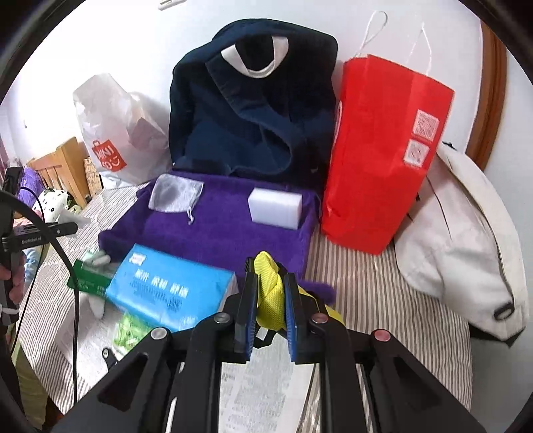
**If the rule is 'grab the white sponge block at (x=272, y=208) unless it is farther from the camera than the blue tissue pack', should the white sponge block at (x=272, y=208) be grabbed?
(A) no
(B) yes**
A

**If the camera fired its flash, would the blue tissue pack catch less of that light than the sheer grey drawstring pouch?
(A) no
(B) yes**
A

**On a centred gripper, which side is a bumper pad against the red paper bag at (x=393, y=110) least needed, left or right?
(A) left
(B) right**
A

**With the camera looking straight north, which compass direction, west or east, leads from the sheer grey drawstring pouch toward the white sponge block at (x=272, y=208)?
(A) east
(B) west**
A

